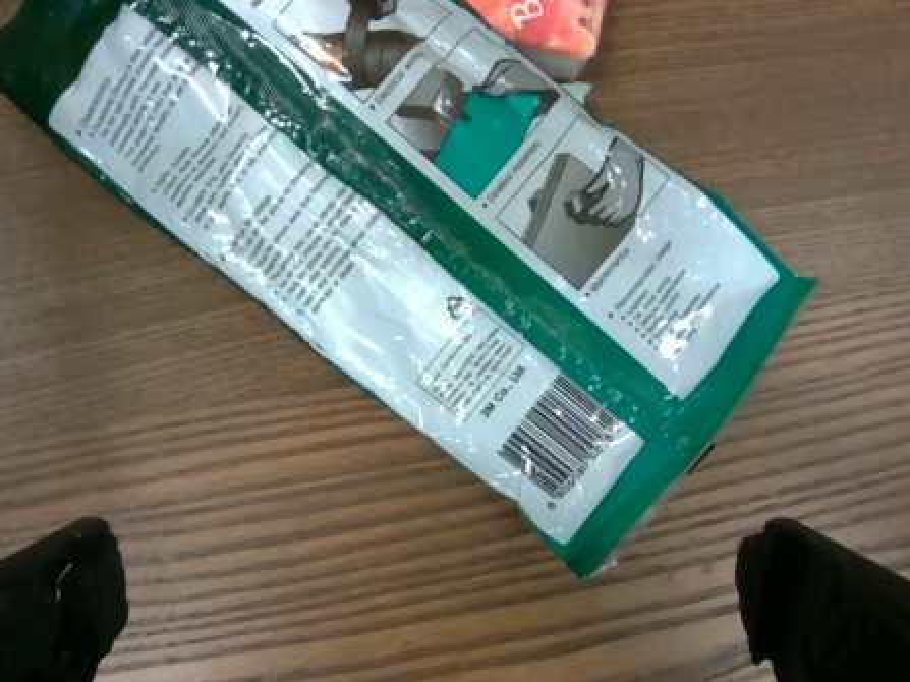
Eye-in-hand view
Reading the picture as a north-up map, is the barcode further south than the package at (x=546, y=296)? Yes.
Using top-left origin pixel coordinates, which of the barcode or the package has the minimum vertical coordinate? The package.
